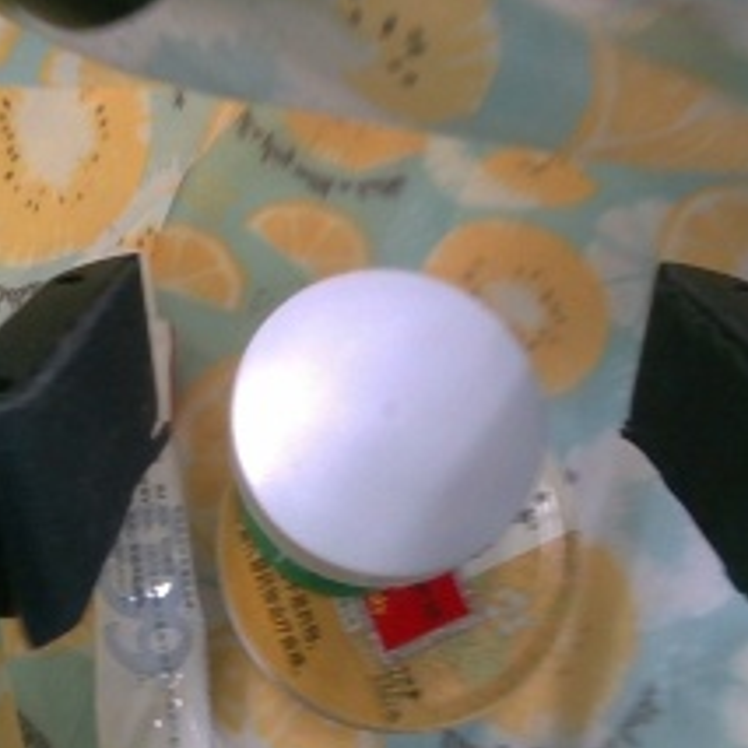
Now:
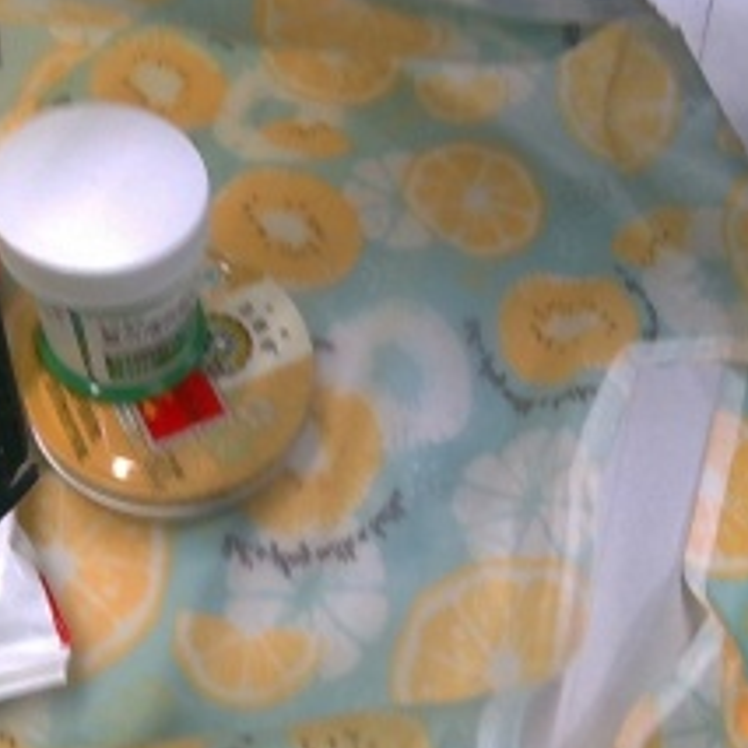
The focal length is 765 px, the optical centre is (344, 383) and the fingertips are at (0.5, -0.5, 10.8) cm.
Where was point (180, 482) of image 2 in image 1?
[416, 707]
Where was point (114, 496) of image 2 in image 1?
[335, 720]
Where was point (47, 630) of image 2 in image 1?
out of view
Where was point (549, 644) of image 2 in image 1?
out of view
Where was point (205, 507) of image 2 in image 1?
[437, 727]
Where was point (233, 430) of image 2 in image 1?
[481, 637]
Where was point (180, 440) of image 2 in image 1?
[418, 650]
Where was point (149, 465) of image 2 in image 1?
[378, 682]
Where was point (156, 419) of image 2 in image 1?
[387, 620]
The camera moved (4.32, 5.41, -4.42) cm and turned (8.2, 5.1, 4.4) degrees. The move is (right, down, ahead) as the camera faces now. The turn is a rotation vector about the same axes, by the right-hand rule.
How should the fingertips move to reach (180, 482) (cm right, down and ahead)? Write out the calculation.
In image 1: (416, 707)
Lens distortion: small
Corrected for the turn = (416, 707) rotated by (-8.2, -5.1, -4.4) degrees = (381, 838)
Parallax in y = 838 - 482 = 356 px
Pixels from centre = 838 - 383 = 455 px
Depth = (focal length * move down - pixels from centre * move ahead) / parallax = (765 * 5.41 - 455 * (-4.42)) / 356 = (4138.65 - (-2011.1)) / 356 = 6149.75 / 356 = 17.3 cm
Right of the camera = (x - centre x) * depth / focal length = (180 - 344) * 17.3 / 765 = -3.7 cm
Down from the camera = (y - centre y) * depth / focal length = (482 - 383) * 17.3 / 765 = 2.2 cm
Offset = (right, down, depth) - fingertips = (-3.7, 2.2, 17.3) - (0.5, -0.5, 10.8) = (-4.2, 2.7, 6.5) cm
Is that point where the fingertips would close? no
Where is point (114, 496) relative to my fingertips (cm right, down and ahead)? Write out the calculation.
In image 1: (335, 720)
Lens distortion: small
Corrected for the turn = (335, 720) rotated by (-8.2, -5.1, -4.4) degrees = (296, 864)
Parallax in y = 864 - 496 = 368 px
Pixels from centre = 864 - 383 = 481 px
Depth = (focal length * move down - pixels from centre * move ahead) / parallax = (765 * 5.41 - 481 * (-4.42)) / 368 = (4138.65 - (-2126.02)) / 368 = 6264.67 / 368 = 17.0 cm
Right of the camera = (x - centre x) * depth / focal length = (114 - 344) * 17.0 / 765 = -5.1 cm
Down from the camera = (y - centre y) * depth / focal length = (496 - 383) * 17.0 / 765 = 2.5 cm
Offset = (right, down, depth) - fingertips = (-5.1, 2.5, 17.0) - (0.5, -0.5, 10.8) = (-5.6, 3.0, 6.2) cm
Is that point where the fingertips would close? no
